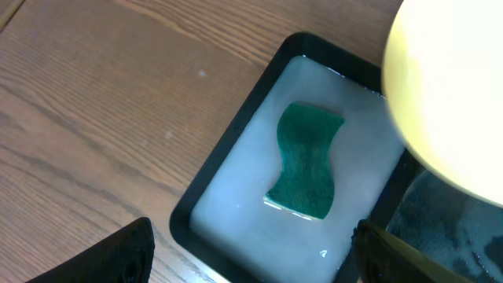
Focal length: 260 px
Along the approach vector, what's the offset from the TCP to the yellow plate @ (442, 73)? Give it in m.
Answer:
Along where the gripper points, the separation between its tips and the yellow plate @ (442, 73) is 0.101 m.
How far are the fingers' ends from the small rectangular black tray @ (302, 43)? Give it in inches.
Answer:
Distance from the claw tips to the small rectangular black tray @ (302, 43) is estimated at 10.1 in.
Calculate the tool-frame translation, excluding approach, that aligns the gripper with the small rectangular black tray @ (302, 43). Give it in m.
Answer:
The in-plane displacement from the gripper axis to the small rectangular black tray @ (302, 43) amounts to 0.057 m to the right and 0.044 m up.
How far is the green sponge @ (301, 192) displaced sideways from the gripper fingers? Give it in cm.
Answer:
Lining my fingers up with the green sponge @ (301, 192) takes a sideways move of 4.9 cm to the right.
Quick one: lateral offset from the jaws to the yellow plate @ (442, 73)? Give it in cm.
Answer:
In the left-right direction, the yellow plate @ (442, 73) is displaced from the claw by 12.7 cm to the right.
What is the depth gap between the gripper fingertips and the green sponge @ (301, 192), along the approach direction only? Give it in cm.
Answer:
Along the tool axis, the green sponge @ (301, 192) sits beyond the tool tip by 14.2 cm.
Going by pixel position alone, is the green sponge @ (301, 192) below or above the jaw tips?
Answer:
In the photo, the green sponge @ (301, 192) is above the jaw tips.
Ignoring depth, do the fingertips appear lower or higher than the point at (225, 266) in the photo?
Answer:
The fingertips are higher in the photo.
